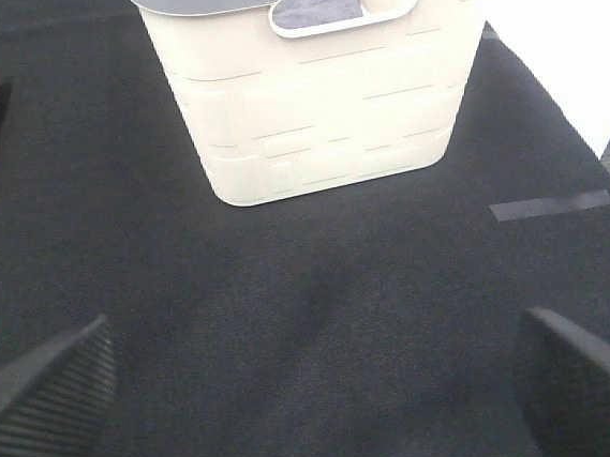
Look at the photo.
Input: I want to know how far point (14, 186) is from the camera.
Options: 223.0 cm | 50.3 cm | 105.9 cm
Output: 50.3 cm
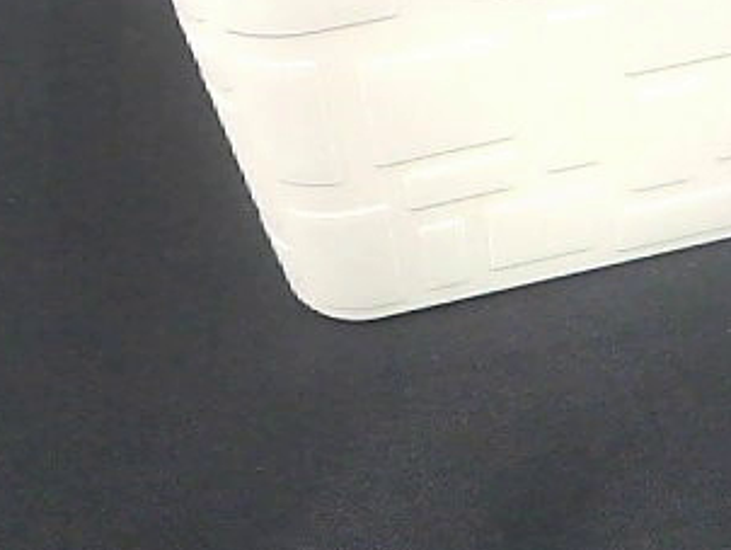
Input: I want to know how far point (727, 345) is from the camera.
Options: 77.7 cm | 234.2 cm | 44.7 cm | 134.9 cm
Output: 44.7 cm
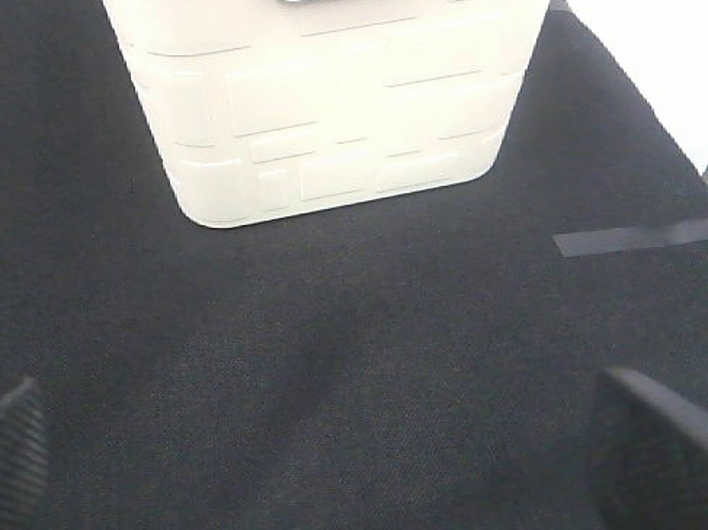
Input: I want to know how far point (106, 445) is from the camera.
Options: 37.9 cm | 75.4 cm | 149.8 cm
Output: 37.9 cm
